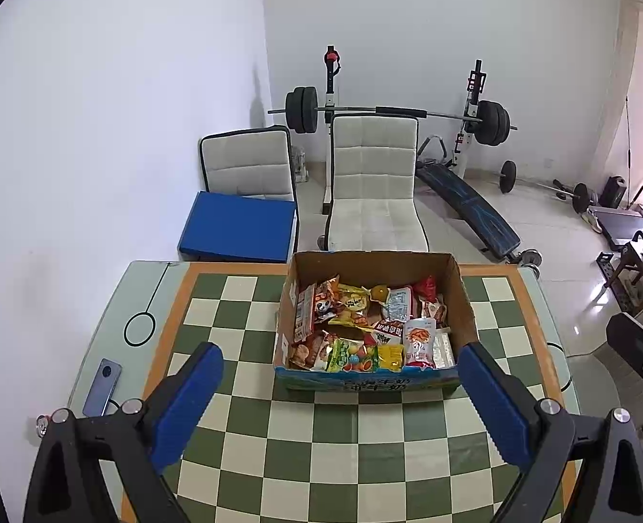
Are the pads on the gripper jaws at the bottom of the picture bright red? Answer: No, the pads on the gripper jaws are blue.
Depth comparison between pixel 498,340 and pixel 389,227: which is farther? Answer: Pixel 389,227.
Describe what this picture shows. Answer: A gripper with two jaws faces a green-and-cream checkered table holding an open box of packaged snacks, with pale padded chairs and weightlifting equipment in the white-walled room behind it.
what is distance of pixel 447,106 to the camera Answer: Somewhere near 6.0 ft.
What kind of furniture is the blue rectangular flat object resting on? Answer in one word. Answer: Chair
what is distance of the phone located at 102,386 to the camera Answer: 1.6 ft, roughly.
